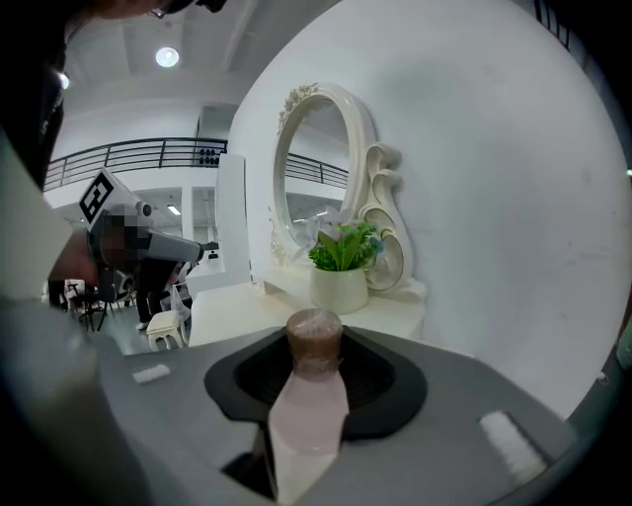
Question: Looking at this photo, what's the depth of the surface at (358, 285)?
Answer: 26.5 cm.

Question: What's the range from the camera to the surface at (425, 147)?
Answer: 21.8 cm.

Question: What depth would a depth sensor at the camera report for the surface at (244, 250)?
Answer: 135.0 cm.

